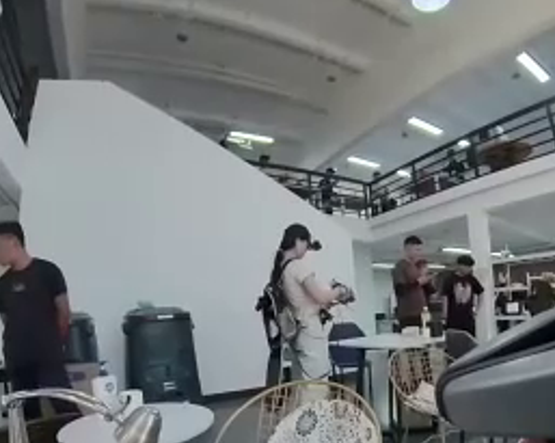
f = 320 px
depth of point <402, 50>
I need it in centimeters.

533.8 centimeters.

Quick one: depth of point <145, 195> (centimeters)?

323.4 centimeters.

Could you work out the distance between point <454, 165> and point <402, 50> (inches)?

85.4 inches.

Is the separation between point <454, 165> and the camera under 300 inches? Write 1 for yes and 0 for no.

1

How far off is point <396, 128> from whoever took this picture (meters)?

5.881 meters.

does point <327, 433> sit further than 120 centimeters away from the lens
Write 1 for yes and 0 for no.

0

